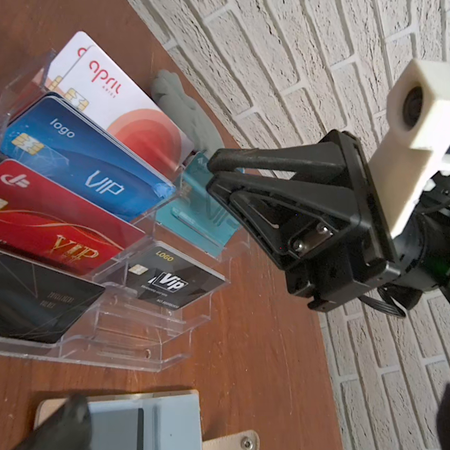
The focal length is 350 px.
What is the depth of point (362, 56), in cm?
59.2
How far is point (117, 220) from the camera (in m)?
0.20
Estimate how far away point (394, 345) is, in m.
0.78
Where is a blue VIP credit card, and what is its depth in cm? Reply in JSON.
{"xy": [50, 140], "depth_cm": 17.3}
